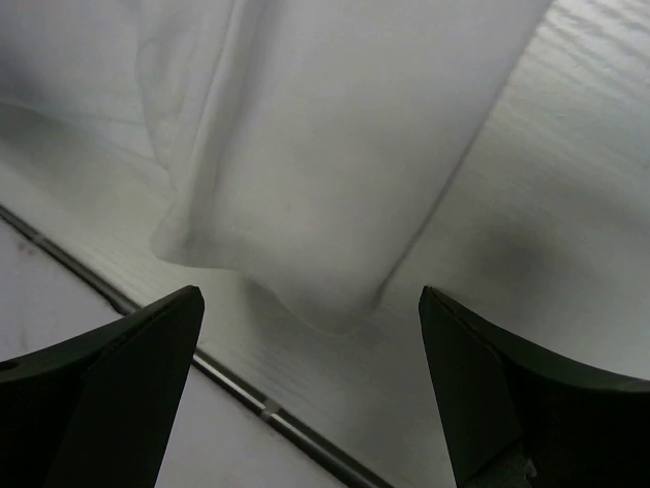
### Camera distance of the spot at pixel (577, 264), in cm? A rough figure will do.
12

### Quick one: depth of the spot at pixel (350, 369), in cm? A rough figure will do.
17

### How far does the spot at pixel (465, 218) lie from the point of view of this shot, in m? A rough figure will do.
0.13

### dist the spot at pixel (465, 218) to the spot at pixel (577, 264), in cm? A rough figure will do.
4

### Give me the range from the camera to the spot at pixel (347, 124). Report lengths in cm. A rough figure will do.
14

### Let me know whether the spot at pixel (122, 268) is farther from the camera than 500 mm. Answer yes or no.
no

